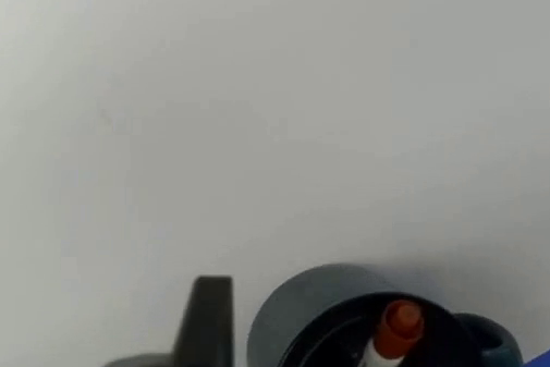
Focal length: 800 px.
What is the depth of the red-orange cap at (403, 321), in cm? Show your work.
Physical size ~ 2.8 cm
Edges: (388, 359), (412, 301)
Size in the image = sqrt((412 - 388)**2 + (359 - 301)**2) = 63 px
Distance from the camera = focal length * physical size / size in the image = 800 * 2.8 / 63 = 35.6 cm
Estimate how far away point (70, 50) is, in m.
0.39
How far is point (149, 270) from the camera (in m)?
0.41
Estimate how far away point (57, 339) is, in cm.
40.9
